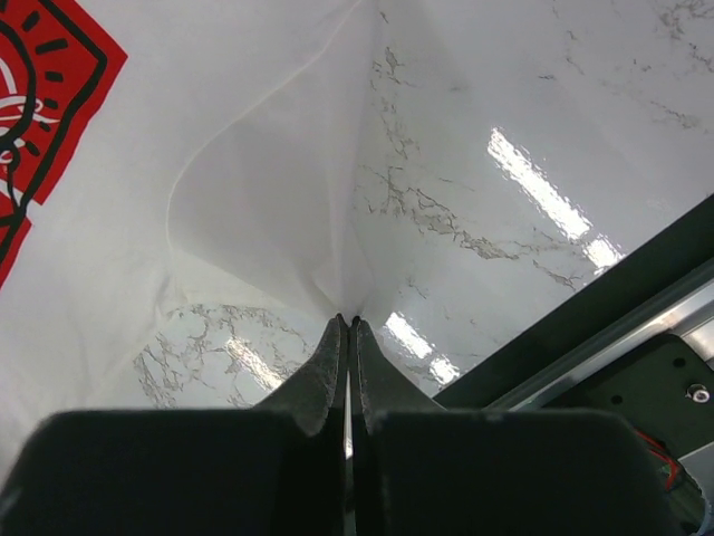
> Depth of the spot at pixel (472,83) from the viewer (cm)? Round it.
Looking through the camera, the spot at pixel (472,83) is about 23 cm away.
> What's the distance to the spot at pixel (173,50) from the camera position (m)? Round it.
The camera sees the spot at pixel (173,50) at a depth of 0.26 m.
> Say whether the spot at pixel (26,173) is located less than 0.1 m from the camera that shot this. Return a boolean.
false
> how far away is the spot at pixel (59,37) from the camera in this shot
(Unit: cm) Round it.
From the lens, the spot at pixel (59,37) is about 28 cm away.
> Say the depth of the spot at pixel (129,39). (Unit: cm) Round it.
The range from the camera to the spot at pixel (129,39) is 27 cm.
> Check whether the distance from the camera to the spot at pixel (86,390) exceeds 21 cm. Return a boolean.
true
